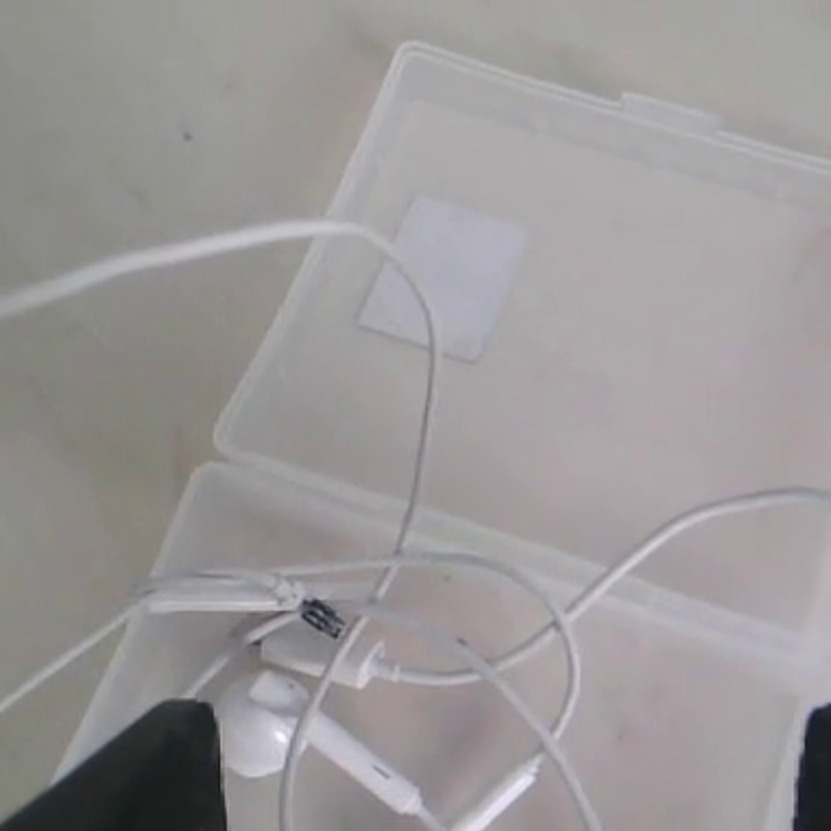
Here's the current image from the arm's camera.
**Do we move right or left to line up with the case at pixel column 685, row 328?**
Pretty sure it's right.

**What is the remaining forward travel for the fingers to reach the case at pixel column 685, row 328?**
The case at pixel column 685, row 328: 0.105 metres.

